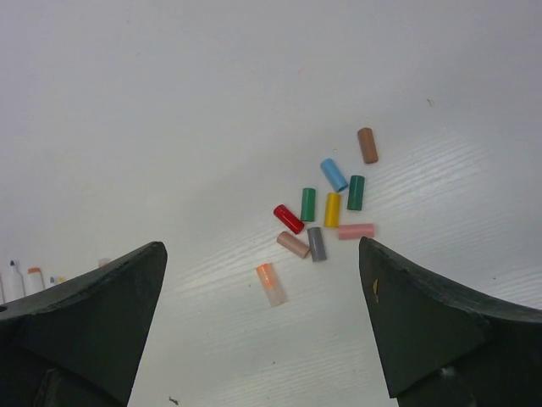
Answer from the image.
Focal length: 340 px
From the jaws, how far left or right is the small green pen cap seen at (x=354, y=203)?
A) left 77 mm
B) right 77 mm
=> B
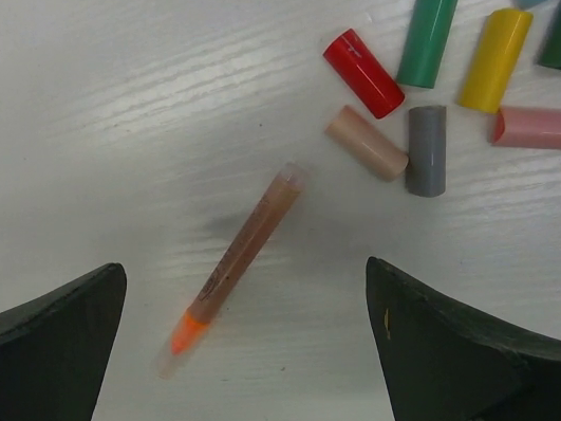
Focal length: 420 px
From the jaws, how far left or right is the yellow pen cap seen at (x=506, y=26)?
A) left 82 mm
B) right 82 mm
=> B
